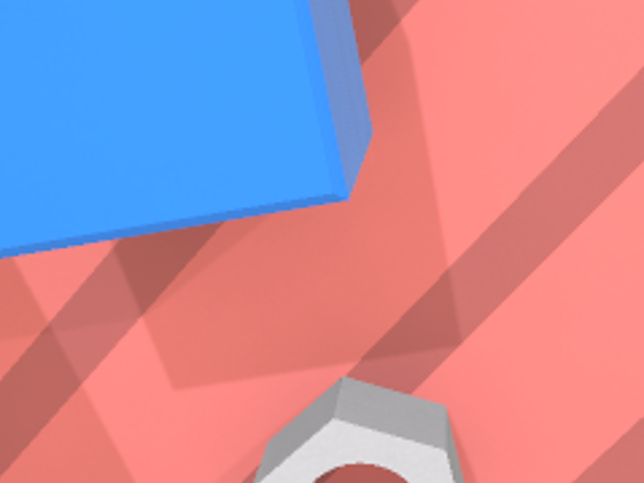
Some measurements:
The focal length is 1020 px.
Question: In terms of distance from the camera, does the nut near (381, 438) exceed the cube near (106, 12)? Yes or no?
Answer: yes

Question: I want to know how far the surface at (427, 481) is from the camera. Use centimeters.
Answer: About 16.0 centimeters.

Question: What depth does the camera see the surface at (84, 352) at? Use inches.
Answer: Roughly 7.1 inches from the viewpoint.

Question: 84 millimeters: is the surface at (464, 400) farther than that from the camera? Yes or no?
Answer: yes

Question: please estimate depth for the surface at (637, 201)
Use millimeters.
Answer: Roughly 161 millimeters from the viewpoint.

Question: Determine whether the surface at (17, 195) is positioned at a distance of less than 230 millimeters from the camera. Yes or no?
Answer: yes

